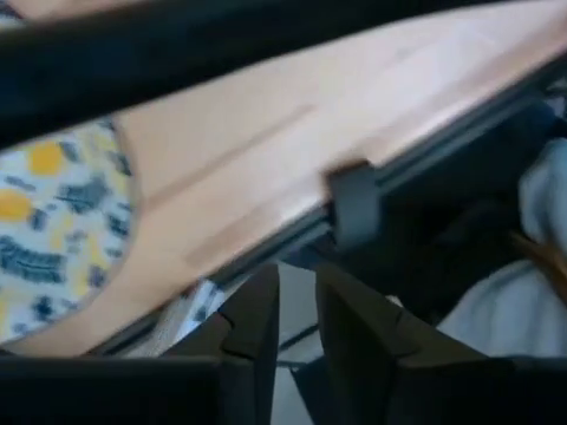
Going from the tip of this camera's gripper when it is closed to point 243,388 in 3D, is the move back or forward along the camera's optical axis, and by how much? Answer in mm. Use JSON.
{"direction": "back", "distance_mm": 64}

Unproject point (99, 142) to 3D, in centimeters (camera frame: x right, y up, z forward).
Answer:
(-7.5, 2.9, 15.1)

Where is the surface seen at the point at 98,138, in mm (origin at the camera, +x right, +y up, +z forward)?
(-75, 30, 151)

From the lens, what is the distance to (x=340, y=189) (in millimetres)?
210

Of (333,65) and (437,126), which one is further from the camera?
(437,126)

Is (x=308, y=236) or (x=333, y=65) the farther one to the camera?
(x=308, y=236)

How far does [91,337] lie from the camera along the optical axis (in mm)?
222

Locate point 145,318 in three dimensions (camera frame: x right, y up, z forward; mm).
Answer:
(-82, -63, 223)

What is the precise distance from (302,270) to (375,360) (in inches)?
7.26

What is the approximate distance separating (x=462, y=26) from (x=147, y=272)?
20.3cm

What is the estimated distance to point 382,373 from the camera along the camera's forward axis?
0.205 ft

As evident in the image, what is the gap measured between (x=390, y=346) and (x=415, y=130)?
6.95 inches

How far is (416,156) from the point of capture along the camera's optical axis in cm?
22.7

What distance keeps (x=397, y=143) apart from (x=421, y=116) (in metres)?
0.018

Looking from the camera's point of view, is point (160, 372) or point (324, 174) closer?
point (160, 372)

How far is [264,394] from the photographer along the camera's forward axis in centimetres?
6.7

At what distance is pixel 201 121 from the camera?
0.166 m

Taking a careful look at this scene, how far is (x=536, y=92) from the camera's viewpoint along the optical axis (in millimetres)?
227

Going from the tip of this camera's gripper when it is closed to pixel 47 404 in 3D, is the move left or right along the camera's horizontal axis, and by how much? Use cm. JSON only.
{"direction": "left", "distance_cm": 2.7}

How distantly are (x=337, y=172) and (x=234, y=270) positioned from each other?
0.083m

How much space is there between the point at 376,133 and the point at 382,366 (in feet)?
0.533

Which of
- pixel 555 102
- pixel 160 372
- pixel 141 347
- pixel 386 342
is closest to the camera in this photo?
pixel 160 372

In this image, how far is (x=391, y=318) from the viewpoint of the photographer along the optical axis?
0.072 metres

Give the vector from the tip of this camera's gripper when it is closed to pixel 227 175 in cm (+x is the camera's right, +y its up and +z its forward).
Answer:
(-3.3, 3.8, 7.9)

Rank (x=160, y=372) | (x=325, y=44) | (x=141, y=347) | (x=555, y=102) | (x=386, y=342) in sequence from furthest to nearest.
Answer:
1. (x=555, y=102)
2. (x=141, y=347)
3. (x=325, y=44)
4. (x=386, y=342)
5. (x=160, y=372)

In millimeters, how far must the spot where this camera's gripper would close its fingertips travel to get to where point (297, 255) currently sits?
128

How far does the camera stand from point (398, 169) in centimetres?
22.8
